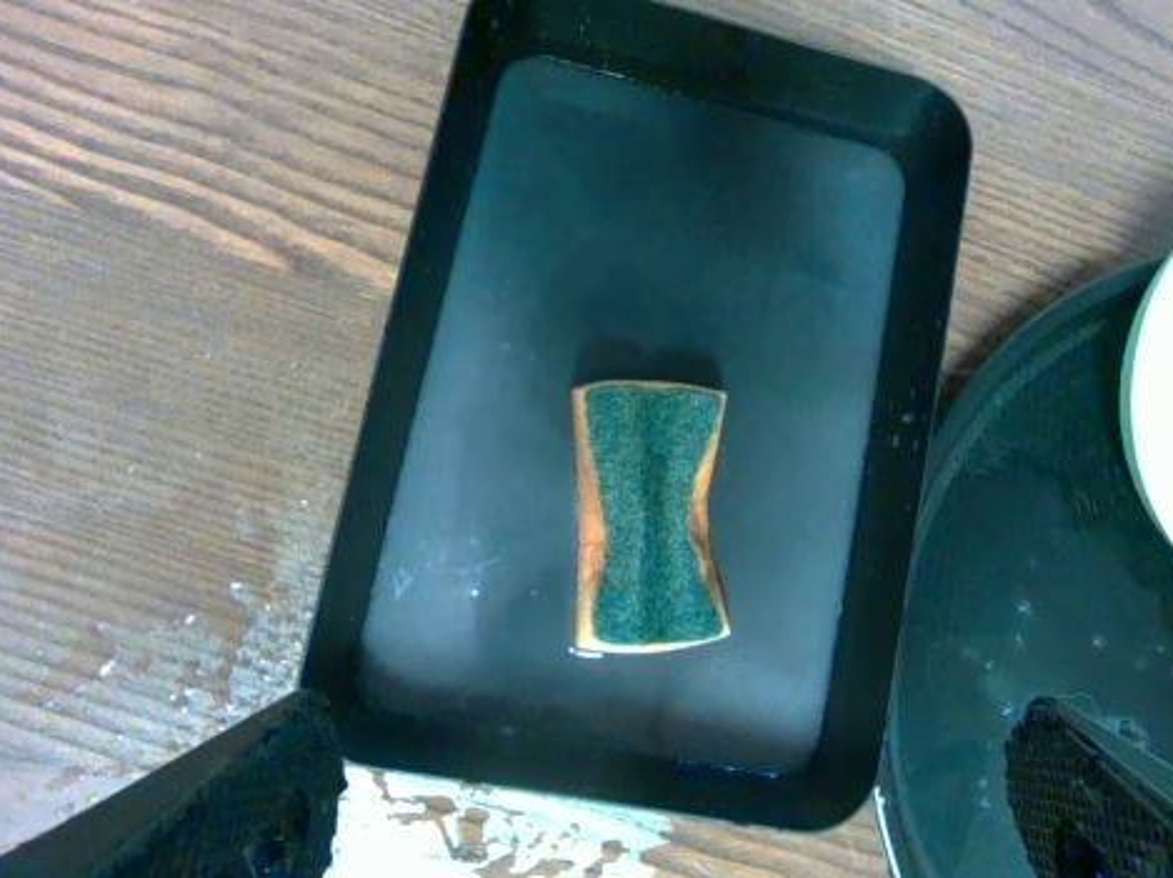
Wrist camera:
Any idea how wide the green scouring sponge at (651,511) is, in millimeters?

46mm

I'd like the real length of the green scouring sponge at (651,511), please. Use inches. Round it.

4in

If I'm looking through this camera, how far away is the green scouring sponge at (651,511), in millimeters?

277mm

